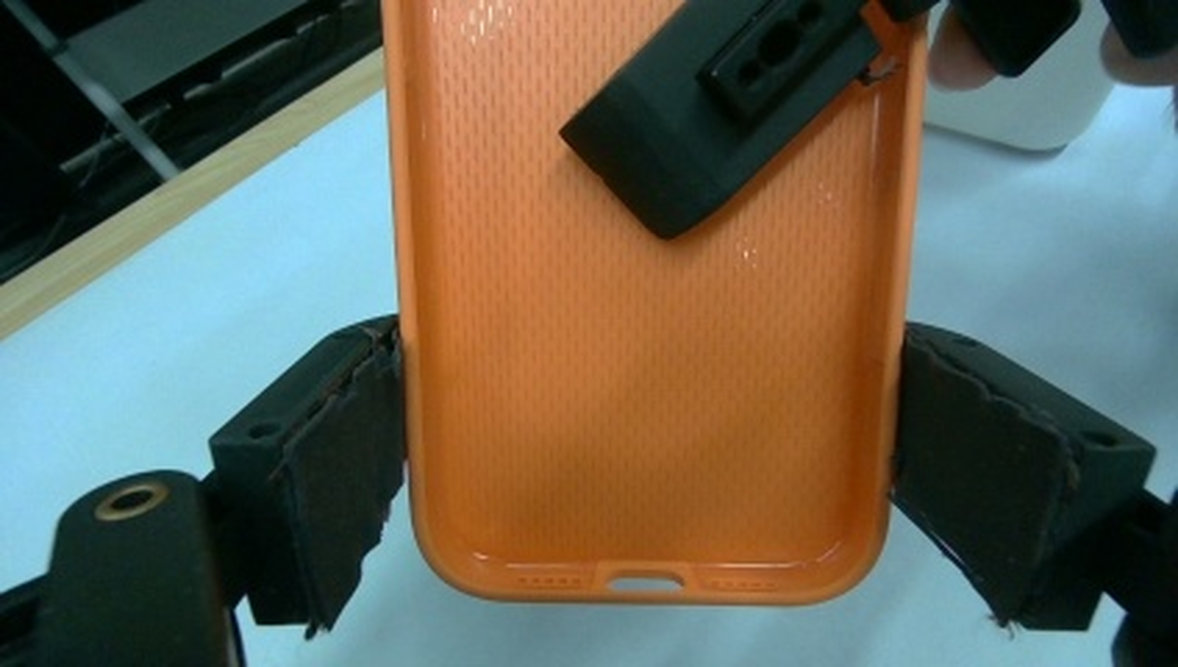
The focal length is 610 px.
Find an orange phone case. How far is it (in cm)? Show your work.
Location: (651, 382)
Endpoints: (401, 301), (904, 301)
Size in pixels = 904 - 401 = 503 px
Physical size ~ 7.5 cm
Depth = focal length * physical size / size in pixels = 610 * 7.5 / 503 = 9.1 cm
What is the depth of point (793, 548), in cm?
9.7
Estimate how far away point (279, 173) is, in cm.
37.0
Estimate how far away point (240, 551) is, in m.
0.065
